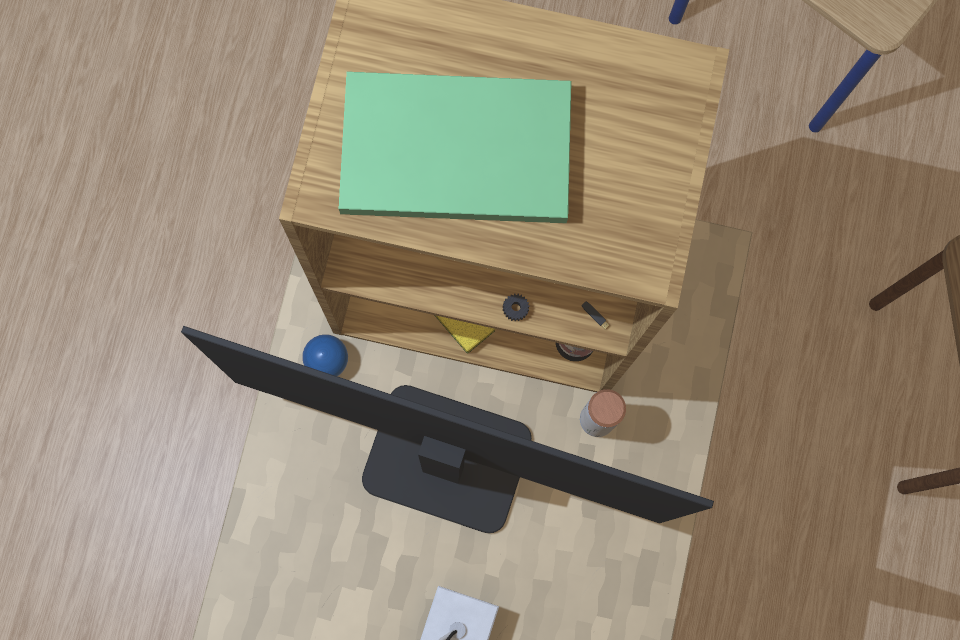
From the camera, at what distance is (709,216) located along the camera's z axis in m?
2.82

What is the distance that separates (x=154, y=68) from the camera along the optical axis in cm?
285.5

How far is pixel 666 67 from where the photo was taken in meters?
1.42

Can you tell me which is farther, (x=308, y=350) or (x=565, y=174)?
(x=308, y=350)

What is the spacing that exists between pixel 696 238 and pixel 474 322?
51.2cm

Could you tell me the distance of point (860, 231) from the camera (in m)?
2.82

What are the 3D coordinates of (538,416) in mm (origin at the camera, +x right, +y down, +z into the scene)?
(87, 143, 1990)

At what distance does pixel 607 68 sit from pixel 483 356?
670 mm

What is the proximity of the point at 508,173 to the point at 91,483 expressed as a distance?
5.292 feet

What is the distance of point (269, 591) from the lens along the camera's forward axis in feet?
6.34

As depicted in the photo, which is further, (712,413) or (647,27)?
(647,27)

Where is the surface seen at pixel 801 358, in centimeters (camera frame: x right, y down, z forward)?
(66.1, 7.9, 276.2)

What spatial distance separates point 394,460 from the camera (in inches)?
77.29

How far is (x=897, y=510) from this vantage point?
2706 mm

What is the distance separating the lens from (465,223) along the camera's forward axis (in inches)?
54.41

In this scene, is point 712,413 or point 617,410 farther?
point 712,413

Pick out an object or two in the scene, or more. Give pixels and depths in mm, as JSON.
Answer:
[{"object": "box", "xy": [456, 147], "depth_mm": 1374}, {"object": "can", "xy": [602, 413], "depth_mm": 1858}]

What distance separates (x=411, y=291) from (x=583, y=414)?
1.236 feet
